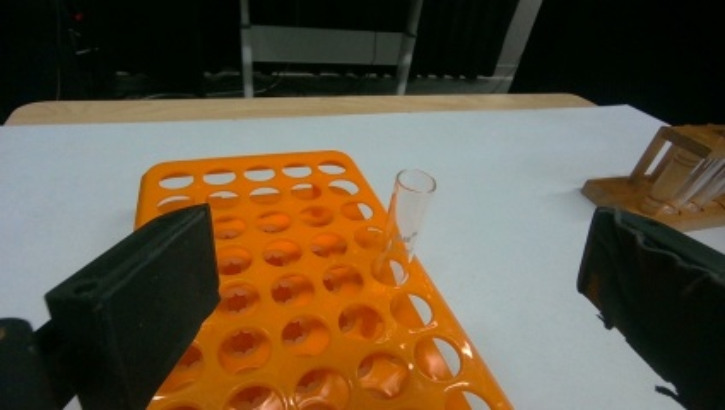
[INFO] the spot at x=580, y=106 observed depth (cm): 61.0
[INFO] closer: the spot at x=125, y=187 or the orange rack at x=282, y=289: orange rack at x=282, y=289
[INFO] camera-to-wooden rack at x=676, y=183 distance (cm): 28.7
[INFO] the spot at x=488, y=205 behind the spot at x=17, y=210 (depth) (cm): 8.0
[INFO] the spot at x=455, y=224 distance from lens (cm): 28.5
